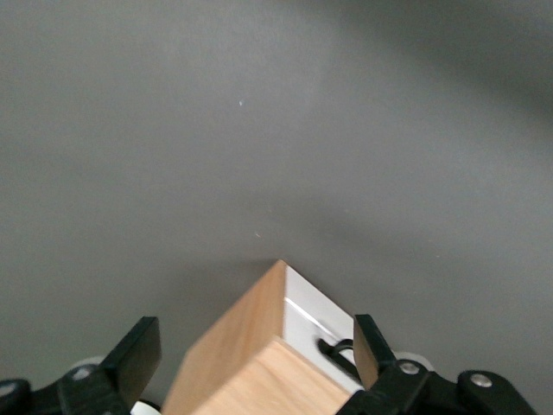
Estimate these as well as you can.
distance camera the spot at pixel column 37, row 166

about 52.7cm

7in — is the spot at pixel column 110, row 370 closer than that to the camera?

yes

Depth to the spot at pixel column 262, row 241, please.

about 55.1cm

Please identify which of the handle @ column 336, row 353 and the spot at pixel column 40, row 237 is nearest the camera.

the handle @ column 336, row 353

